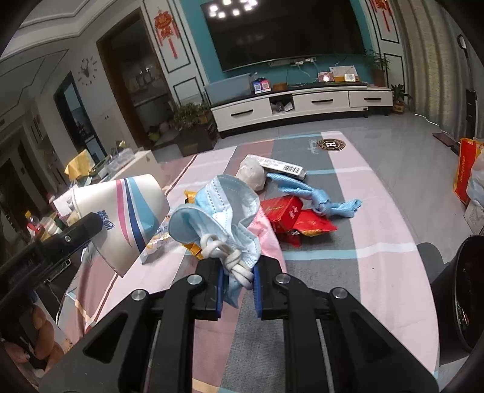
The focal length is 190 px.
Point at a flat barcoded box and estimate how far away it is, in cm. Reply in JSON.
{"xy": [281, 165], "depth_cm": 37.3}
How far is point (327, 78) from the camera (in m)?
1.603
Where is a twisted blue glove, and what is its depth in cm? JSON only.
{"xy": [315, 193], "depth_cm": 25.1}
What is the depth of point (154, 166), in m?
0.503
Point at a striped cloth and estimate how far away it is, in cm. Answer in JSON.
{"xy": [378, 272], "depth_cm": 18.1}
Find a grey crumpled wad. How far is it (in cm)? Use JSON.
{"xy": [251, 175], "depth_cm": 35.4}
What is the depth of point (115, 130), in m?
2.479
